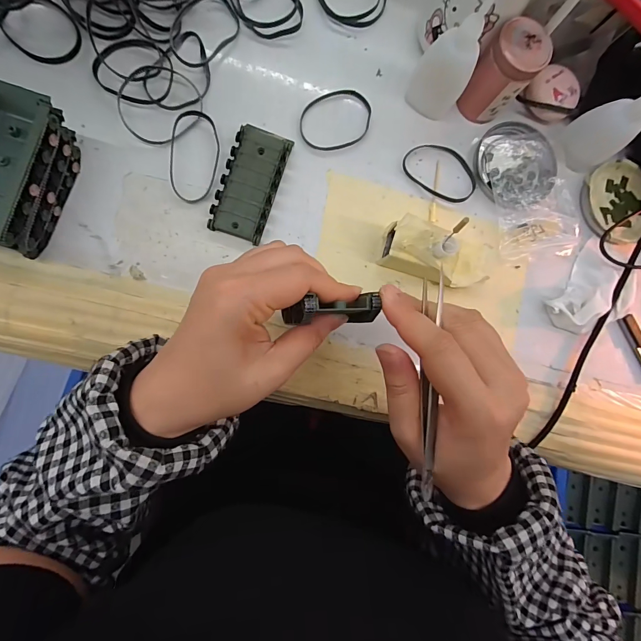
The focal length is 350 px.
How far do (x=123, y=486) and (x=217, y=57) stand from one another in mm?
328

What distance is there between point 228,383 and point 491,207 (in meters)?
0.281

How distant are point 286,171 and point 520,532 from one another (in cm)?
30.7

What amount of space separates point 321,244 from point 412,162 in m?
0.117

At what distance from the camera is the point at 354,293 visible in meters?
0.200

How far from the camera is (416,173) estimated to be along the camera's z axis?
0.314 m

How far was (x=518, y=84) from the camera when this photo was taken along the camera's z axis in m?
0.283

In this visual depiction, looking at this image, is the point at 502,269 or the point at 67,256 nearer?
the point at 67,256

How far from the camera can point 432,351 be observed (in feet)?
0.571

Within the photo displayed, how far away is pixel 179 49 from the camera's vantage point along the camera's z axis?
0.940 ft

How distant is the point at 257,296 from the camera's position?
6.56 inches

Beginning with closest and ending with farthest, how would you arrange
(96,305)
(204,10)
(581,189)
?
(96,305) < (204,10) < (581,189)

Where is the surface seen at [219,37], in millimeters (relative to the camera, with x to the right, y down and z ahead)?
(-86, -242, 296)

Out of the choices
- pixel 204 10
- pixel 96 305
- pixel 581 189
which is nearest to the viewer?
pixel 96 305

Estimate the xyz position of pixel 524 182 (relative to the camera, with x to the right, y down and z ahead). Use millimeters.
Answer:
(190, -129, 323)

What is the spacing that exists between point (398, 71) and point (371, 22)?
0.051 metres

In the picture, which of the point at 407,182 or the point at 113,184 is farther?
the point at 407,182

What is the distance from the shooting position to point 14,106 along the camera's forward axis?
22.8 centimetres

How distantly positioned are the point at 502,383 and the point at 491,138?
0.259 m

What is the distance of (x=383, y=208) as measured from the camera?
1.007 feet

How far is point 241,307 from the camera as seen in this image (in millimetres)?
163

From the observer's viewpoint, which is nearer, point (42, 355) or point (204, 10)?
point (42, 355)

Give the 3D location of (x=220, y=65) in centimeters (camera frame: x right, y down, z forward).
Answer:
(-8.5, -21.6, 29.3)
